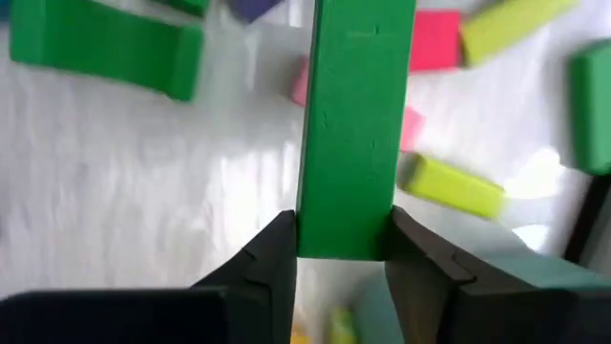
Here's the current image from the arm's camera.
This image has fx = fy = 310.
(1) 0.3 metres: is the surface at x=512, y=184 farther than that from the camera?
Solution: no
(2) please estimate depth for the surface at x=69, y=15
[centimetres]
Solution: approx. 11.5 centimetres
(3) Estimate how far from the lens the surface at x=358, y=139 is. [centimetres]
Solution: approx. 9.0 centimetres
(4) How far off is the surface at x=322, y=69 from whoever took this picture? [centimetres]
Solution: approx. 8.8 centimetres
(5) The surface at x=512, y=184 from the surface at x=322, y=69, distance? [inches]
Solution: approx. 8.3 inches
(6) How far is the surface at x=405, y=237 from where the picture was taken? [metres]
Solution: approx. 0.081 metres
